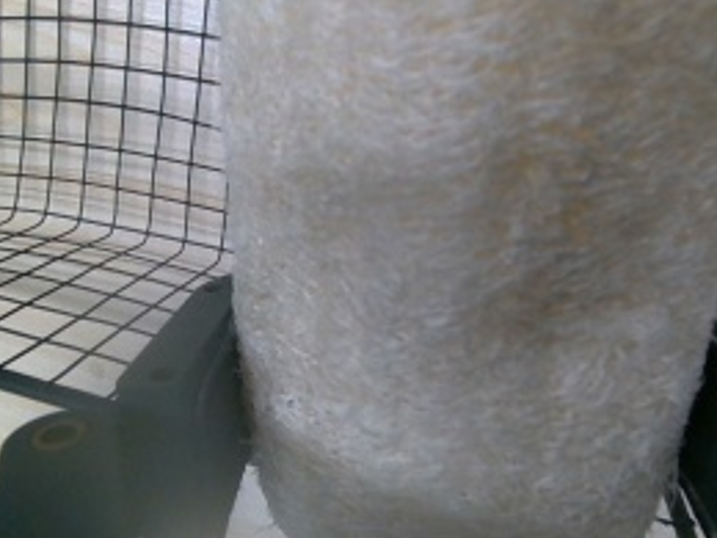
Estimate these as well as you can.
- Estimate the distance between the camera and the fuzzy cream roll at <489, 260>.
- 5.4 centimeters
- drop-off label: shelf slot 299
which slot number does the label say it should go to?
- slot 299
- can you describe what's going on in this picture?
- a big fuzzy, off-white object with some brownish patches fills most of the view, close to the camera. to the left there's a dark wire grid that curves at the bottom, with a pale surface behind it. a dark greenish-grey part with a round hole or ring sits at the lower left.
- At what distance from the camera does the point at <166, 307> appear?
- 20.9 centimeters
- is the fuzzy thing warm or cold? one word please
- unknown
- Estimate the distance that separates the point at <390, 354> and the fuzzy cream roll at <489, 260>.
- 1.4 centimeters
